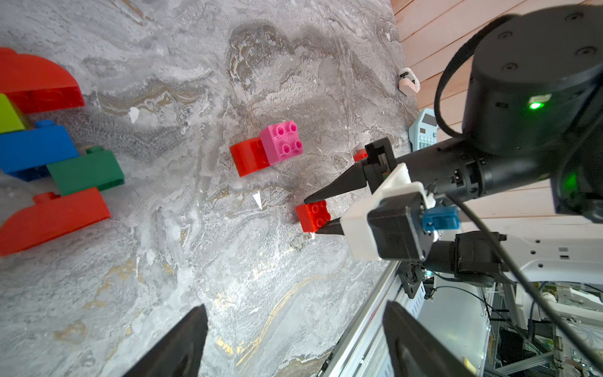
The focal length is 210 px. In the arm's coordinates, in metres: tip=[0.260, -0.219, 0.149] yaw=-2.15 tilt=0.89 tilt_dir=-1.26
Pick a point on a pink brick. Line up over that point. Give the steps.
Pink brick: at (283, 145)
Going straight down, the gripper lands at: (209, 272)
Offset right in the image ≈ 0.039 m
Offset up in the image ≈ 0.106 m
Image right, in the arm's axes = (cos(yaw), sin(yaw)) = (cos(-2.15), sin(-2.15)) = (-0.547, -0.837)
Image up, in the arm's axes = (-sin(yaw), cos(yaw)) = (0.837, -0.547)
Move = offset right * image right + offset up * image up = 0.039 * (-0.547, -0.837) + 0.106 * (0.837, -0.547) = (0.067, -0.091) m
New position = tip + move = (0.260, -0.219) + (0.067, -0.091) = (0.327, -0.310) m
Distance to move = sqrt(0.067^2 + (-0.091)^2) = 0.113 m
Lined up already (within 0.02 m)? 0.113 >= 0.02, so no
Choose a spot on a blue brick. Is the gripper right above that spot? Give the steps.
Blue brick: at (53, 142)
Going straight down, the gripper lands at: (209, 272)
Offset right in the image ≈ -0.104 m
Offset up in the image ≈ 0.084 m
Image right, in the arm's axes = (cos(yaw), sin(yaw)) = (cos(-2.15), sin(-2.15)) = (-0.547, -0.837)
Image up, in the arm's axes = (-sin(yaw), cos(yaw)) = (0.837, -0.547)
Move = offset right * image right + offset up * image up = -0.104 * (-0.547, -0.837) + 0.084 * (0.837, -0.547) = (0.127, 0.041) m
New position = tip + move = (0.260, -0.219) + (0.127, 0.041) = (0.387, -0.178) m
Distance to move = sqrt(0.127^2 + 0.041^2) = 0.133 m
Lined up (within 0.02 m)? 0.133 >= 0.02, so no
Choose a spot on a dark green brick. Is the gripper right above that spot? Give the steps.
Dark green brick: at (91, 170)
Going straight down, the gripper lands at: (209, 272)
Offset right in the image ≈ -0.086 m
Offset up in the image ≈ 0.071 m
Image right, in the arm's axes = (cos(yaw), sin(yaw)) = (cos(-2.15), sin(-2.15)) = (-0.547, -0.837)
Image up, in the arm's axes = (-sin(yaw), cos(yaw)) = (0.837, -0.547)
Move = offset right * image right + offset up * image up = -0.086 * (-0.547, -0.837) + 0.071 * (0.837, -0.547) = (0.106, 0.033) m
New position = tip + move = (0.260, -0.219) + (0.106, 0.033) = (0.366, -0.186) m
Distance to move = sqrt(0.106^2 + 0.033^2) = 0.111 m
Lined up (within 0.02 m)? 0.111 >= 0.02, so no
